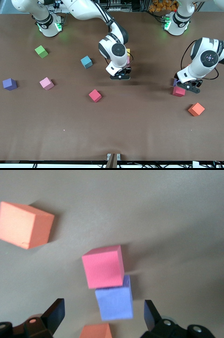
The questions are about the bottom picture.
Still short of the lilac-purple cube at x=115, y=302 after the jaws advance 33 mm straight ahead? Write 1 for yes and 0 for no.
1

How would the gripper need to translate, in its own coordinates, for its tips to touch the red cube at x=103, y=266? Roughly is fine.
To bring the fingertips to the red cube at x=103, y=266, the gripper must move 6 mm to the left, 39 mm up and 64 mm forward.

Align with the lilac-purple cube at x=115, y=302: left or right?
Relative to the gripper, the lilac-purple cube at x=115, y=302 is on the right.

